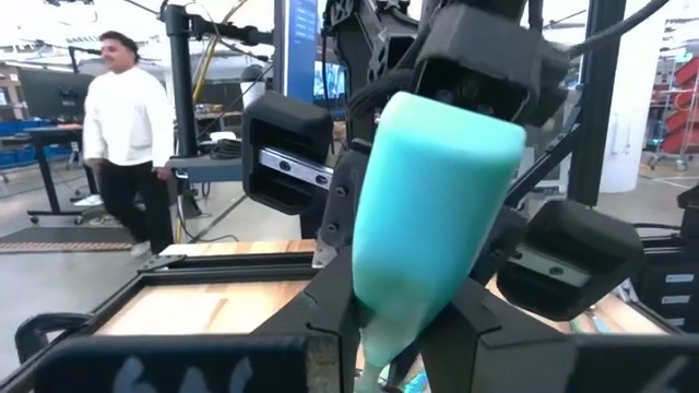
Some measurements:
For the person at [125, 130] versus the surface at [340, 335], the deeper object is the person at [125, 130].
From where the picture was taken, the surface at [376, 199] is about 6.2 cm away.
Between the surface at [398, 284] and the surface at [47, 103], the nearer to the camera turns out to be the surface at [398, 284].
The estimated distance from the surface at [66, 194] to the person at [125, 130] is 224.4 cm.
